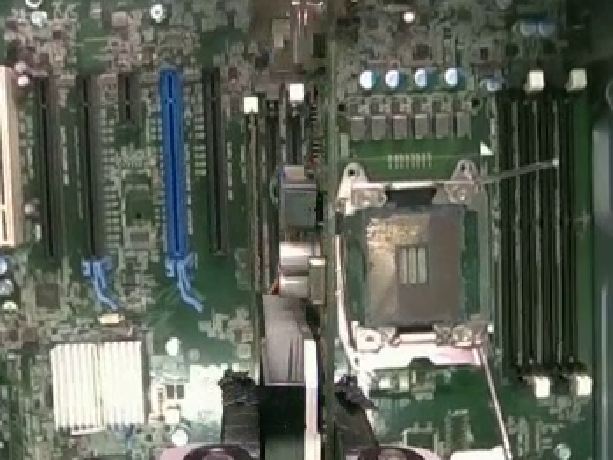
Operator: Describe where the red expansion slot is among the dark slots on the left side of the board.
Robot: There is no red expansion slot there; the brightly coloured one among the dark slots is blue.
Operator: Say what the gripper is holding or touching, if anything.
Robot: The gripper doesn't appear to be holding anything.
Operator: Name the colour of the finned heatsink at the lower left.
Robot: Silvery white
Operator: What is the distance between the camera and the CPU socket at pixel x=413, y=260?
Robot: 13.7 in
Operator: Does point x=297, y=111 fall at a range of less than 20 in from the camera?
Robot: yes
